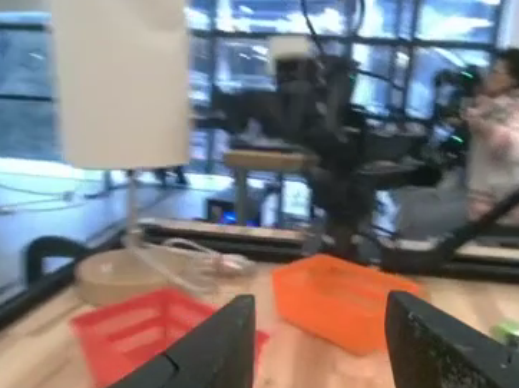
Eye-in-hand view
### Tell me the along-axis distance from the gripper's tips to the orange bin at [327, 298].
A) 601mm
B) 188mm
C) 336mm
C

### How far to the side of the end effector does the orange bin at [327, 298] lie?
A) right by 34mm
B) left by 34mm
A

